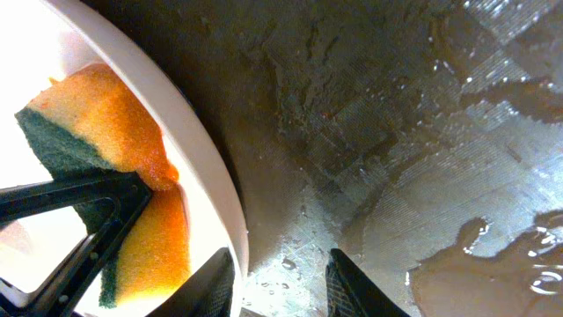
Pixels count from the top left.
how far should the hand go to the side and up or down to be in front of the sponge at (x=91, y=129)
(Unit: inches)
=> left: 2.5, then up: 1.6
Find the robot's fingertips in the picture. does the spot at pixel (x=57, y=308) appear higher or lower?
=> lower
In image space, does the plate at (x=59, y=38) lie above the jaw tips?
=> yes
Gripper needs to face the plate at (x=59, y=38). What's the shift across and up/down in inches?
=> left: 3.3, then up: 2.7
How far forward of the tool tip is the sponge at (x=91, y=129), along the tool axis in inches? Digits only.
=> 0.8
